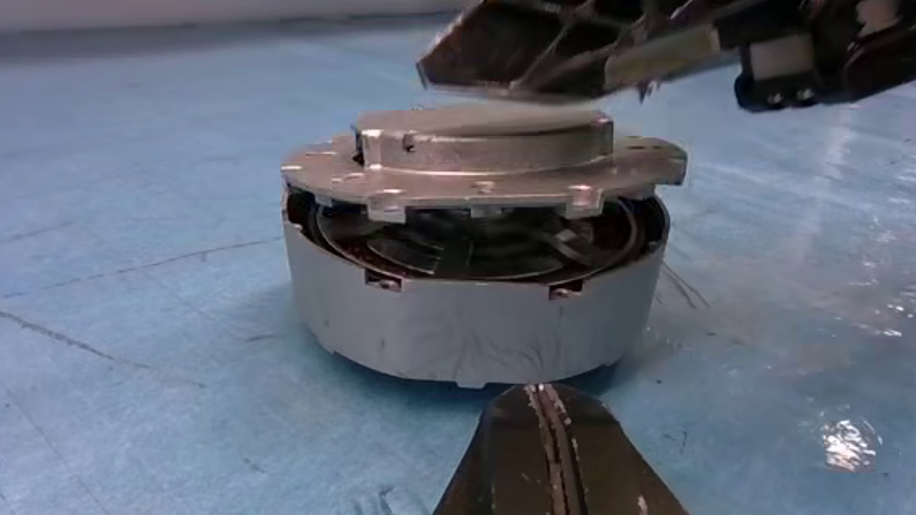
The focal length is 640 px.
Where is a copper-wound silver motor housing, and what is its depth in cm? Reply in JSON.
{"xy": [474, 245], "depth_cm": 13.5}
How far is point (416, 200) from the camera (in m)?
0.117
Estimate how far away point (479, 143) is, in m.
0.122
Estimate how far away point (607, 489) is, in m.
0.072
